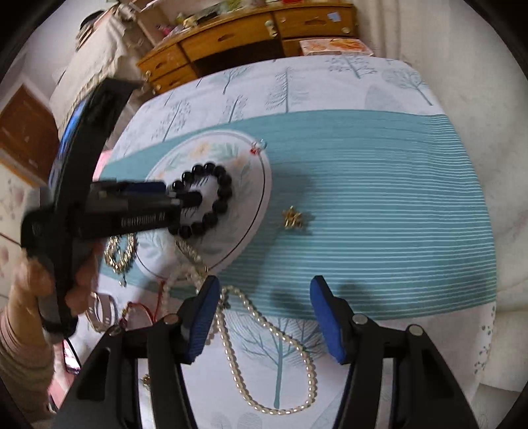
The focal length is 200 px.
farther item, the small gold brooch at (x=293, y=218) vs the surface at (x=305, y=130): surface at (x=305, y=130)
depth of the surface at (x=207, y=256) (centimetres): 18.7
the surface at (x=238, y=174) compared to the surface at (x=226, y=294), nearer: surface at (x=226, y=294)
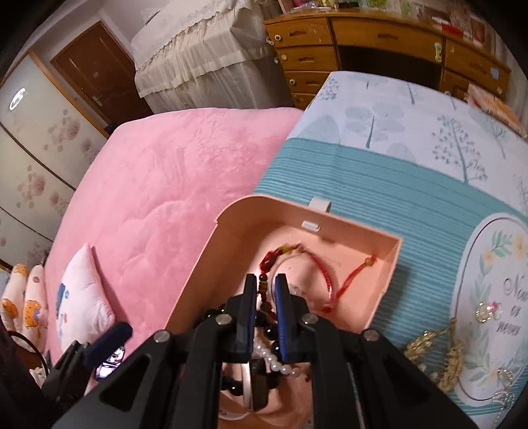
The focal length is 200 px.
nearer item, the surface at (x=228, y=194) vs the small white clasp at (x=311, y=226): small white clasp at (x=311, y=226)
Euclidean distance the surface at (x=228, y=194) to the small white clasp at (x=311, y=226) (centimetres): 29.4
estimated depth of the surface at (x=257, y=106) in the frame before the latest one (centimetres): 24.9
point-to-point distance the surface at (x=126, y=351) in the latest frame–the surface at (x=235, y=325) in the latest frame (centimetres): 50.0
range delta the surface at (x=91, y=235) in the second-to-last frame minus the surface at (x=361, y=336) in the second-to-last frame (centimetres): 2.3
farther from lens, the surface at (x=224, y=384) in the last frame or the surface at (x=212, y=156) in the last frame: surface at (x=212, y=156) in the last frame
